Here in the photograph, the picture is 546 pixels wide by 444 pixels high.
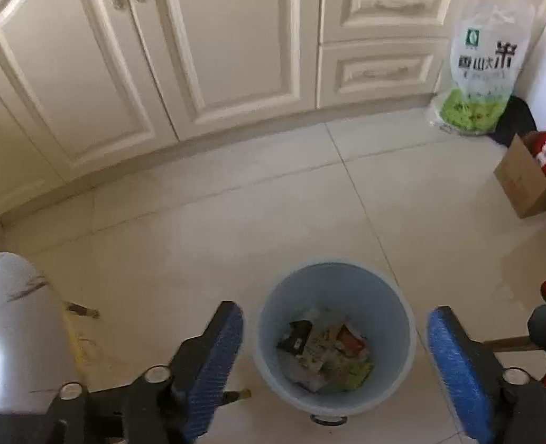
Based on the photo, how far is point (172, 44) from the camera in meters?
0.625

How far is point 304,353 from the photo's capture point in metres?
0.642

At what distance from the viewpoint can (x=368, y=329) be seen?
24.78 inches

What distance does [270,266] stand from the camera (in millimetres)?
781

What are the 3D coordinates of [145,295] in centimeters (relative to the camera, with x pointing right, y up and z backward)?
(-31.8, -17.5, -76.9)

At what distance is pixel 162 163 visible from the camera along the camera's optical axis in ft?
3.130

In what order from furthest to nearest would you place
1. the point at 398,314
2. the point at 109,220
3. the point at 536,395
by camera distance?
the point at 109,220 → the point at 398,314 → the point at 536,395

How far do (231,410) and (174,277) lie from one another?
0.336m

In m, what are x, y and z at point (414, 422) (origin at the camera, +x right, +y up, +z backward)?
(0.281, -0.429, -0.574)

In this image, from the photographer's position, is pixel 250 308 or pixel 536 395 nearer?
pixel 536 395

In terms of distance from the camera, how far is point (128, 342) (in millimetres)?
713

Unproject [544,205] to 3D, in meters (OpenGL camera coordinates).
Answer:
(0.780, 0.055, -0.742)

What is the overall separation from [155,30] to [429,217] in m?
0.800

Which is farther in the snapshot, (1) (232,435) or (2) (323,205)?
(2) (323,205)

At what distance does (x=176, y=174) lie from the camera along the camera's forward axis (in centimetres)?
93.4

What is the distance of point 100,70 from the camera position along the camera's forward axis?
61.3 cm

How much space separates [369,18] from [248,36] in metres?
0.285

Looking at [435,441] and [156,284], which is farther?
[156,284]

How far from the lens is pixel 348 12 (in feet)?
2.110

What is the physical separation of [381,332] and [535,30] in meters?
1.053

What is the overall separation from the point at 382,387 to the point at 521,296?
53.8 cm

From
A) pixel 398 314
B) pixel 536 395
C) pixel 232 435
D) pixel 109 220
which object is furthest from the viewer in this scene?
pixel 109 220

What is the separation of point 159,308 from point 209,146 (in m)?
0.472
